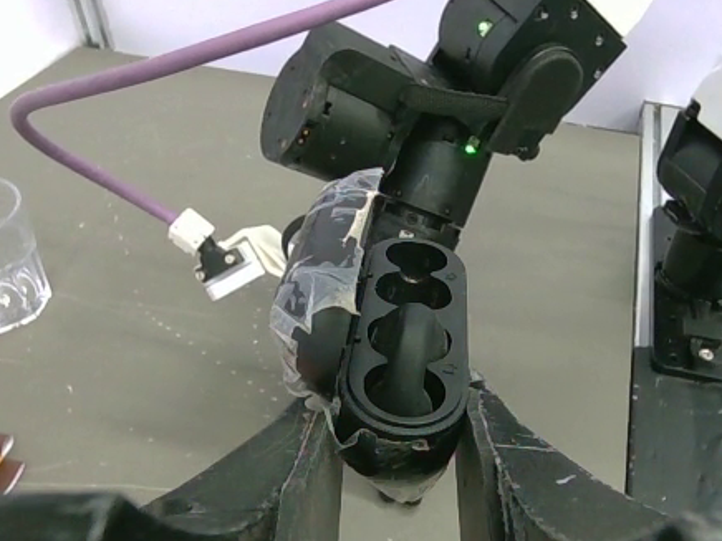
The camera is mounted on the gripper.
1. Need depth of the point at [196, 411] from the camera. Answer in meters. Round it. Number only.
0.44
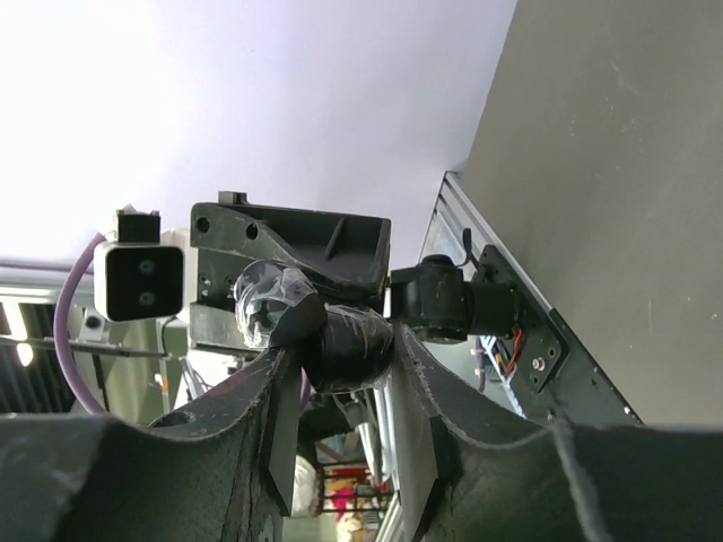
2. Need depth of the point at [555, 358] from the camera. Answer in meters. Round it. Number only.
0.43
